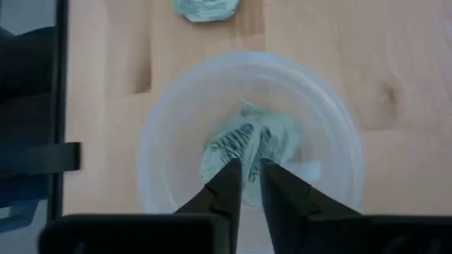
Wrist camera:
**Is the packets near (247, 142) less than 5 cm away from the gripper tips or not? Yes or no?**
yes

